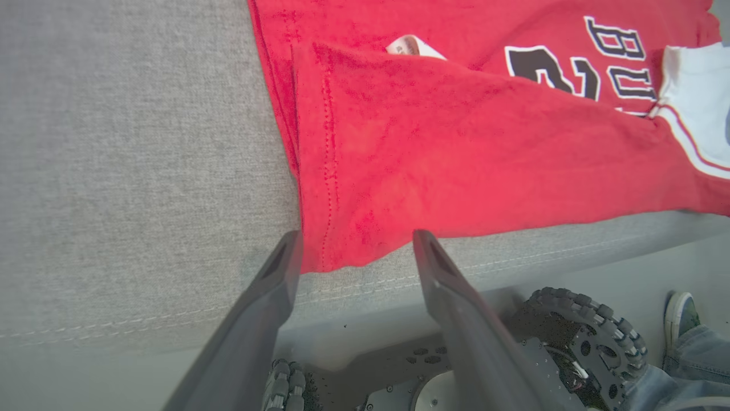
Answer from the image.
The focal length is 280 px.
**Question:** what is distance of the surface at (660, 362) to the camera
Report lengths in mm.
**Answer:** 600

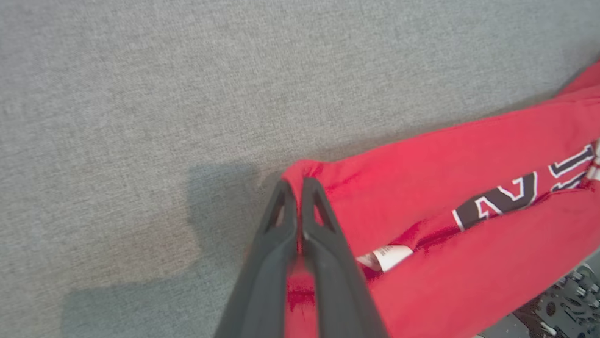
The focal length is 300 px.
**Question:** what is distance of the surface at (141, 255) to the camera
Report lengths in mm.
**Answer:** 153

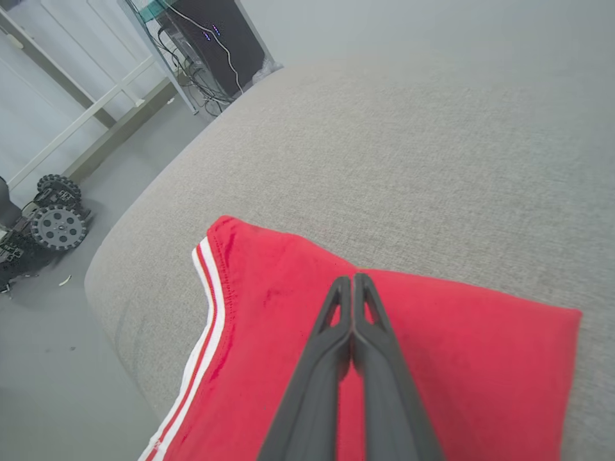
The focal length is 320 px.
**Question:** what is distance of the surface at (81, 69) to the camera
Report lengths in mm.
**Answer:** 1675

